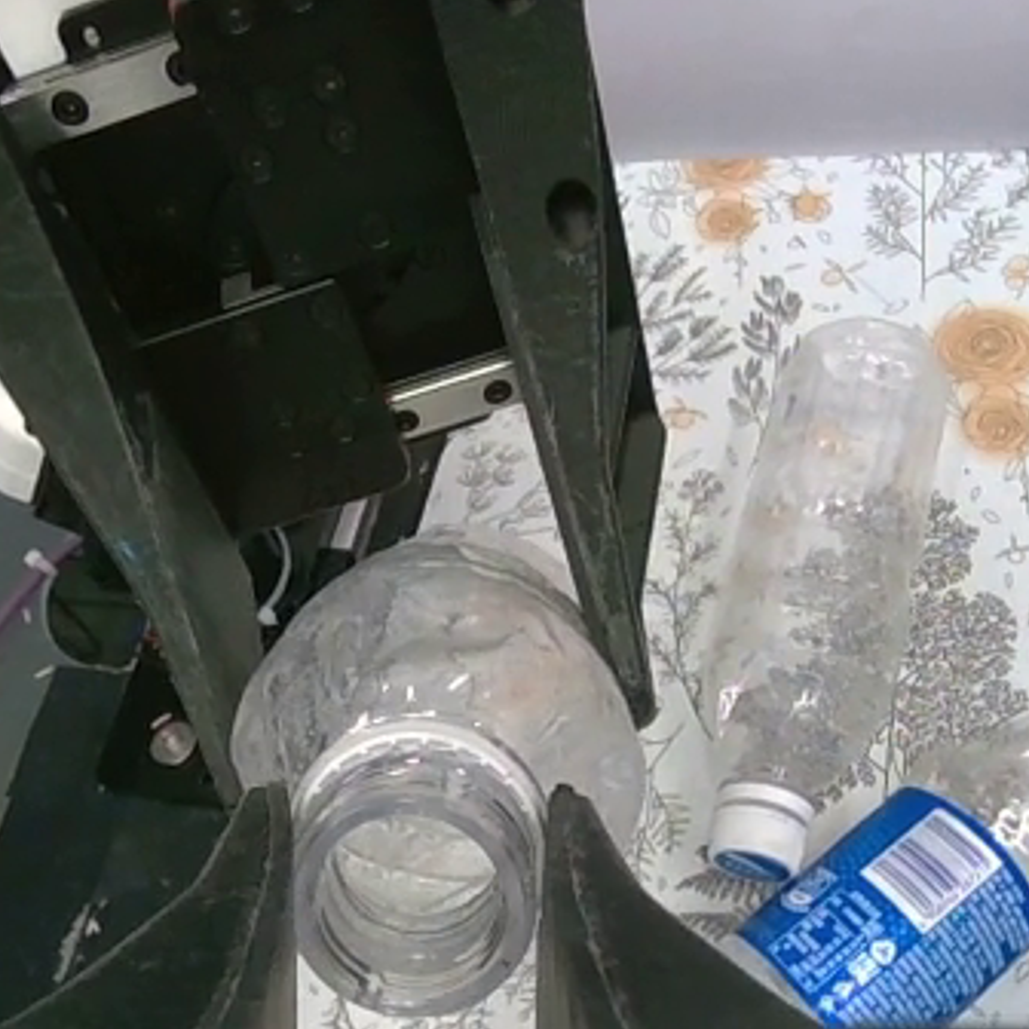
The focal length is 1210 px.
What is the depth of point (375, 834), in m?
0.145
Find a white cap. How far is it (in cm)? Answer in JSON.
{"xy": [761, 822], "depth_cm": 38.2}
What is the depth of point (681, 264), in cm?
56.6
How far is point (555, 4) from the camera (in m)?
0.172
